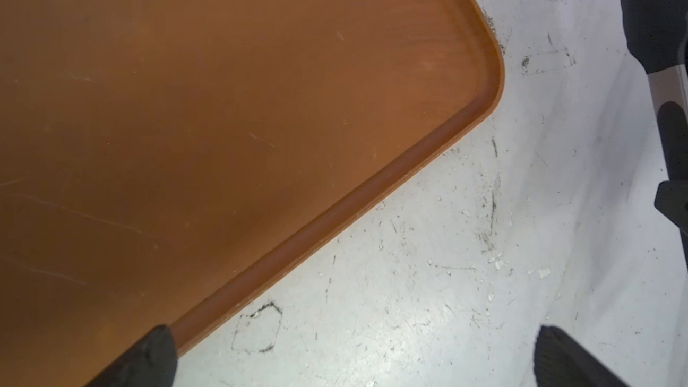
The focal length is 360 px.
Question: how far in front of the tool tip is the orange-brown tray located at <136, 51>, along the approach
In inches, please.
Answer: 4.0 in.

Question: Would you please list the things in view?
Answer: There is an orange-brown tray on a scuffed pale surface, a black and grey object at the right edge, and two dark, blurry gripper tips at the bottom.

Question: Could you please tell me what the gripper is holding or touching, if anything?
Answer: Nothing that can be seen

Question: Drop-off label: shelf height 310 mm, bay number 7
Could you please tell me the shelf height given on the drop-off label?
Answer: 310 mm

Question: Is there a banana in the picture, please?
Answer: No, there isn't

